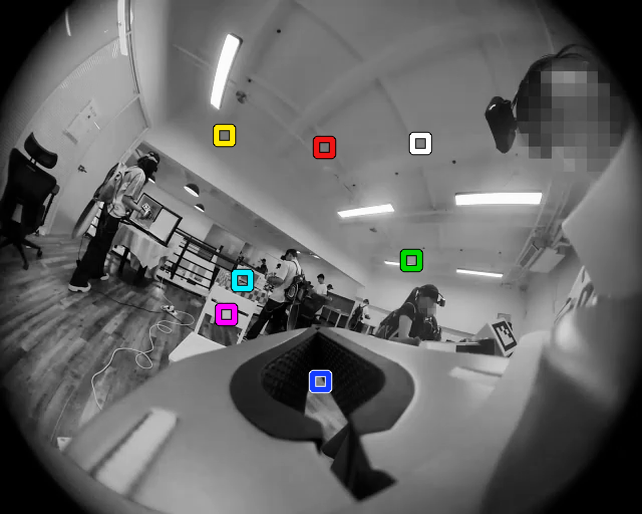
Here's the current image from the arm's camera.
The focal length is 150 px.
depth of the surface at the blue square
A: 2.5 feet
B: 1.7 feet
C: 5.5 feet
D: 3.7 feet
C: 5.5 feet
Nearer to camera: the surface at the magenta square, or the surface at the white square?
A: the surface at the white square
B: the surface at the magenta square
B: the surface at the magenta square
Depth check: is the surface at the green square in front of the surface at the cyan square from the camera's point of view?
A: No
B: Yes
A: No
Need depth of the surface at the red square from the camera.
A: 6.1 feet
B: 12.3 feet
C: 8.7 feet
C: 8.7 feet
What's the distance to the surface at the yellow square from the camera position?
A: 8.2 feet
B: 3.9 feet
A: 8.2 feet
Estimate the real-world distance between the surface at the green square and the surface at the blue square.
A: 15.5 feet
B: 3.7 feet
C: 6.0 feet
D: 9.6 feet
A: 15.5 feet
